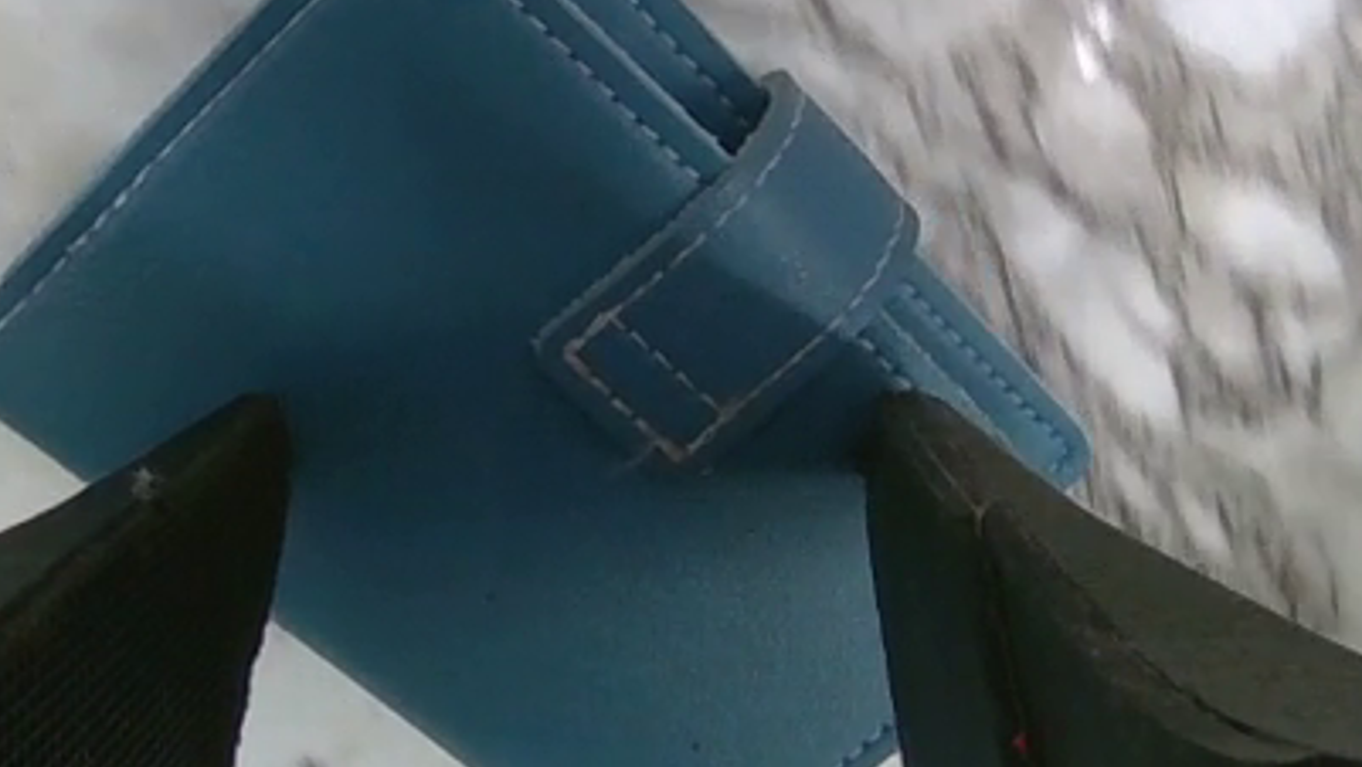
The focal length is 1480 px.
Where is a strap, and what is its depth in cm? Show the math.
Pixel: (745, 293)
Endpoints: (613, 432), (860, 152)
Span in pixels = √((860 − 613)² + (432 − 152)²) = 373 px
Real span ≈ 3.6 cm
Depth = focal length × real span ÷ span in pixels = 1480 × 3.6 ÷ 373 = 14.3 cm
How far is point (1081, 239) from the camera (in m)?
0.174
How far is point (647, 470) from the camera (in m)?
0.145
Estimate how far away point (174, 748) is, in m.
0.111
